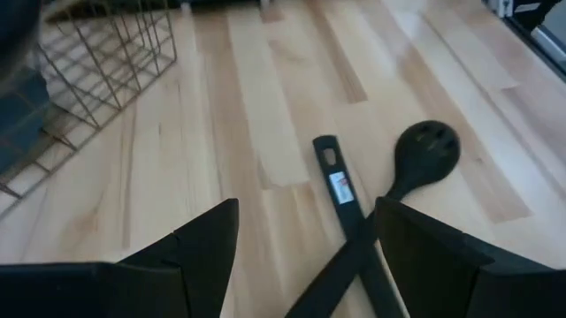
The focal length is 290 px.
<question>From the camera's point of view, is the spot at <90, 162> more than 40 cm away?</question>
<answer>No</answer>
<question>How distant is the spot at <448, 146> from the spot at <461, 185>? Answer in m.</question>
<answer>0.037 m</answer>
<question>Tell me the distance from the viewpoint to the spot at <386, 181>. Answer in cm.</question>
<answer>25.2 cm</answer>
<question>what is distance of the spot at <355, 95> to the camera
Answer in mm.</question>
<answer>303 mm</answer>
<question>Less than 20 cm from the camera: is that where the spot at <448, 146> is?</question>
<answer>No</answer>
